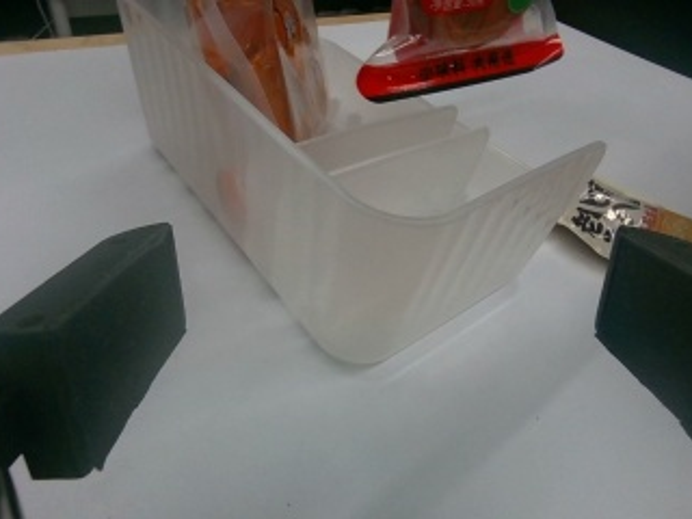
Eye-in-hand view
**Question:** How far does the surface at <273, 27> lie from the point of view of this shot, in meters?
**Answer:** 0.22 meters

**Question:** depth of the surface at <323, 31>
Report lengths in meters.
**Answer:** 0.50 meters

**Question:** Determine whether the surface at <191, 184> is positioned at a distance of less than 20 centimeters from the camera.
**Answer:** no

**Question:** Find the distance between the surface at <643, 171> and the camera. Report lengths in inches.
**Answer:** 15 inches

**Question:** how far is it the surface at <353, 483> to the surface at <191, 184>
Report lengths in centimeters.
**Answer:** 18 centimeters

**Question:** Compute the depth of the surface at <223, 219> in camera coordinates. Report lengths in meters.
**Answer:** 0.24 meters

